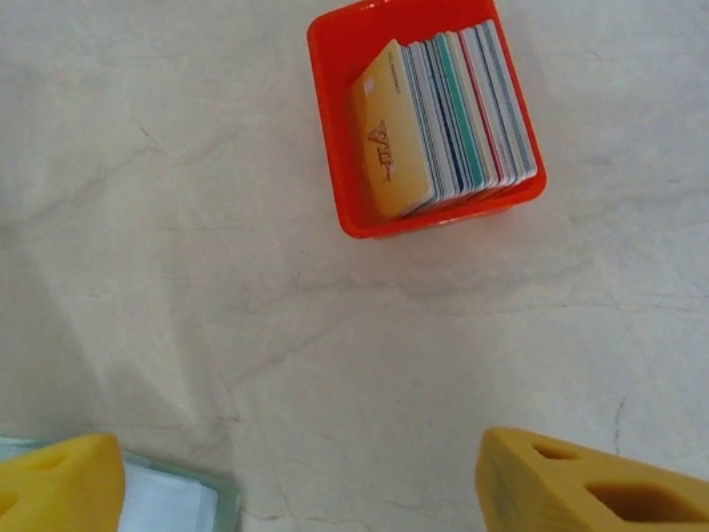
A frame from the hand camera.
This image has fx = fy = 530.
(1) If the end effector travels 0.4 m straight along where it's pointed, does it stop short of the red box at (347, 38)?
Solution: no
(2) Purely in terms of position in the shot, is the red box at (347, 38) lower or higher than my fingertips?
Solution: higher
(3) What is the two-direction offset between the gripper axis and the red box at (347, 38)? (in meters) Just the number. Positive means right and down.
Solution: (0.029, -0.057)
